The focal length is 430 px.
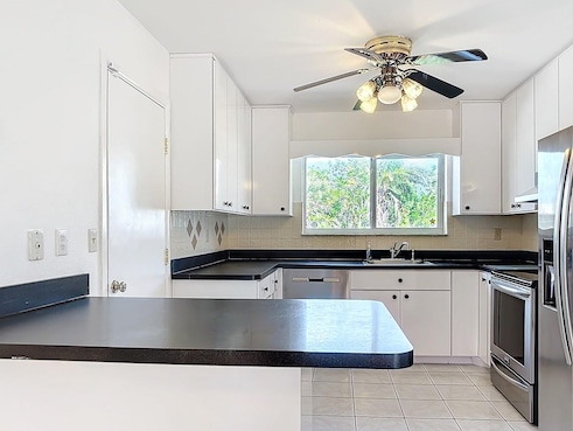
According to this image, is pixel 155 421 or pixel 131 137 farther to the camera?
pixel 131 137

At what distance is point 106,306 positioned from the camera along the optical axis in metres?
1.62

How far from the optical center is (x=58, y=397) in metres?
1.20

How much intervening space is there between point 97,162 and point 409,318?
2.80 metres

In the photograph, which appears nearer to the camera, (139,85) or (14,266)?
(14,266)

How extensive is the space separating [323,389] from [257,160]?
2022 mm

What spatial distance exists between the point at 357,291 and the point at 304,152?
4.51 ft

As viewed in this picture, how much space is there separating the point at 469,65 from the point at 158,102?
6.71ft

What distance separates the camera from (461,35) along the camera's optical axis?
7.86 feet

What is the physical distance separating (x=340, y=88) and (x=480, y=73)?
102 centimetres

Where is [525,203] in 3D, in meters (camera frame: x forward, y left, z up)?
(3.43, -1.93, 0.09)

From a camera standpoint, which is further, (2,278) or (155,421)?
(2,278)

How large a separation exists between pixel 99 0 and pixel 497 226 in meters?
3.71

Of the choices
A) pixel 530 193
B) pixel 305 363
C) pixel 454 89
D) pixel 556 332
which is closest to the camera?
pixel 305 363

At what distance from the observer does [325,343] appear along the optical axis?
1072 mm

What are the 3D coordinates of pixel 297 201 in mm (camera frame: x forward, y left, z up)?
(4324, -109, 139)

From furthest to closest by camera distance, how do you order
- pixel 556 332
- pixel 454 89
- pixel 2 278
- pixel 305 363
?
pixel 454 89, pixel 556 332, pixel 2 278, pixel 305 363

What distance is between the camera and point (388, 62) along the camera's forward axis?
2421mm

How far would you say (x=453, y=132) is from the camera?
4005 mm

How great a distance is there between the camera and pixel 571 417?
6.07ft

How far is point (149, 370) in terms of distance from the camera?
1.18 metres

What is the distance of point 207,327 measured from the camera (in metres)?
1.26

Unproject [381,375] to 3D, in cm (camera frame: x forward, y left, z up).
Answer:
(343, -76, -128)
